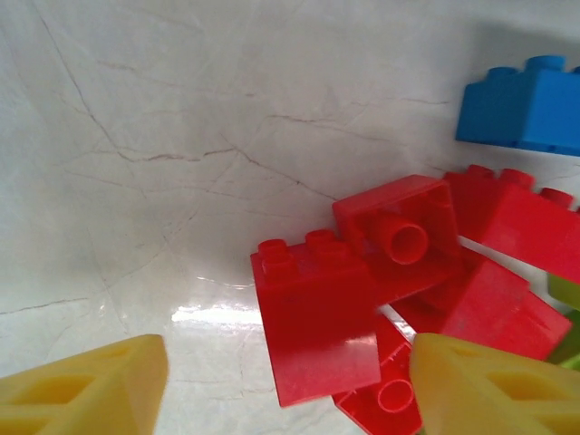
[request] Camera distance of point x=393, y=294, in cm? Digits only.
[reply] 10.8
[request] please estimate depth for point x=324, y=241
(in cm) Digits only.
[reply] 11.3
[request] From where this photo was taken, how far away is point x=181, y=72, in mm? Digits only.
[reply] 108
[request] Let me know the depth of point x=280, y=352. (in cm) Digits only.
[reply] 9.5
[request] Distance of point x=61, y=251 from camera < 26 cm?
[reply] Yes.
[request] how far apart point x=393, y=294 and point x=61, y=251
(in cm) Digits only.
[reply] 10.7
